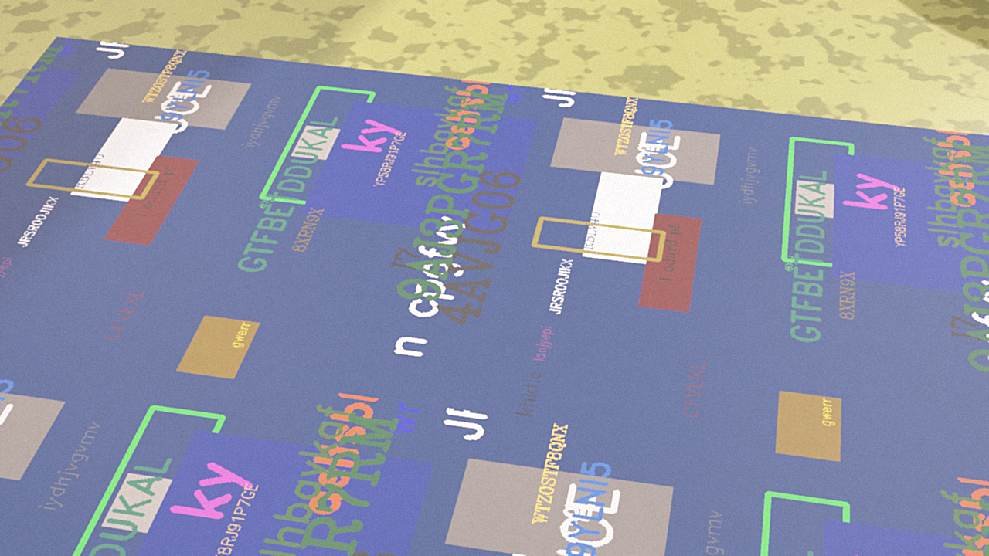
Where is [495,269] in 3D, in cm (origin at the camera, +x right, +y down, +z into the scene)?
(0.0, -0.1, 25.3)

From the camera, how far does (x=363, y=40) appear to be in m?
0.34

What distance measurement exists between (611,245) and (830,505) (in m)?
0.06

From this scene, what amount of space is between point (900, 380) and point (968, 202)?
1.98 inches

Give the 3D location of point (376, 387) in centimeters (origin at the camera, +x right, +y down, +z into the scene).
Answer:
(-1.8, 1.6, 23.1)

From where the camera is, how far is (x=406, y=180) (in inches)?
10.73

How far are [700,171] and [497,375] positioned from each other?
6.5cm

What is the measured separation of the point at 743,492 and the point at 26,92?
0.16m

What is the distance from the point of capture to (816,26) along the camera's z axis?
348 mm

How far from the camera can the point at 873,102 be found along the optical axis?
1.063 ft

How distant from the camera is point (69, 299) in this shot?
246mm

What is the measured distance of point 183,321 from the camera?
24.2 cm

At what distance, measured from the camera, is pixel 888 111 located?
0.32m

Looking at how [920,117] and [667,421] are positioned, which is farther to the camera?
[920,117]

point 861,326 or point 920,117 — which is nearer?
point 861,326

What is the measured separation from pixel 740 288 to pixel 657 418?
3.4 centimetres

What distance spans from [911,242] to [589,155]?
0.06 metres

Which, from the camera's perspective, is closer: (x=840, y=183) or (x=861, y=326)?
(x=861, y=326)

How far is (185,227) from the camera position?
0.857 ft

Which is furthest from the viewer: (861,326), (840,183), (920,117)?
(920,117)

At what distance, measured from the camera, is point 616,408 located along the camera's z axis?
0.23 meters

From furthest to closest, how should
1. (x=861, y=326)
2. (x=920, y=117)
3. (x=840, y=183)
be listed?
(x=920, y=117) → (x=840, y=183) → (x=861, y=326)

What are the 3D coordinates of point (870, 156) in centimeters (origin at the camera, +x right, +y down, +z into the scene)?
(6.8, -2.2, 27.9)
